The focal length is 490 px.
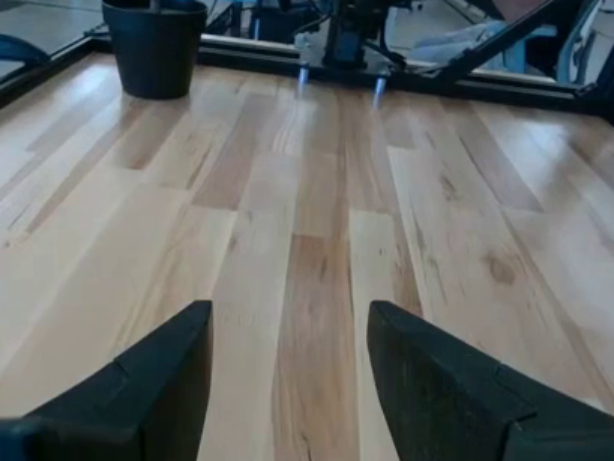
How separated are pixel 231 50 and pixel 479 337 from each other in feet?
1.84

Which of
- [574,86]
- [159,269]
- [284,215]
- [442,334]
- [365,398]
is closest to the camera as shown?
[442,334]

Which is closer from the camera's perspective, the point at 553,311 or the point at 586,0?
the point at 553,311

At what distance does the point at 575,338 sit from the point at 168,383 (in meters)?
0.32

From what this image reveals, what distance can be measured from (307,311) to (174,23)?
1.201 ft

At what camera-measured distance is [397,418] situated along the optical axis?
0.09 m

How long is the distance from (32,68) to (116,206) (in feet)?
1.02

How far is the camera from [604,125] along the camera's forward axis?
0.69m

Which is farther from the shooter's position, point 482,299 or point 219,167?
point 219,167

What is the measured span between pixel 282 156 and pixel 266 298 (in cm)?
20.7

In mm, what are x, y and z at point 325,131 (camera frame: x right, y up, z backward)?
(18, 109, -546)

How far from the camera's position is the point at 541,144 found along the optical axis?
59.6cm

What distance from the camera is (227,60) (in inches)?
27.28

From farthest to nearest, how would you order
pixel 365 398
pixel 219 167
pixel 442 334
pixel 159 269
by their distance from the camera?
pixel 219 167 → pixel 159 269 → pixel 365 398 → pixel 442 334

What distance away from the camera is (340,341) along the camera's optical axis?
282 mm

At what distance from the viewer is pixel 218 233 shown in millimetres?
352

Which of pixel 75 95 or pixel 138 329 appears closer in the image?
pixel 138 329

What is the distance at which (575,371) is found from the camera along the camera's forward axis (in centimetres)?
29.3

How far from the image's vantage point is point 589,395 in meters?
0.28

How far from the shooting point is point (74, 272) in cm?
29.3

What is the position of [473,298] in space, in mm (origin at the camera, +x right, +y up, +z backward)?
(109, -45, -336)

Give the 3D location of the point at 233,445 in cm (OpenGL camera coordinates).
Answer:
(-3.4, -9.8, -21.7)

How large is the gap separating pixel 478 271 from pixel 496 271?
14 millimetres
